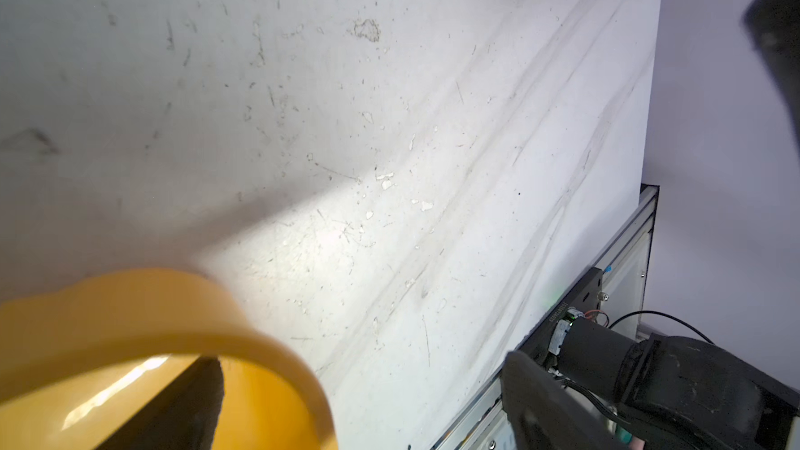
distance, fingertips to the yellow bin at 97,402 = 102 mm
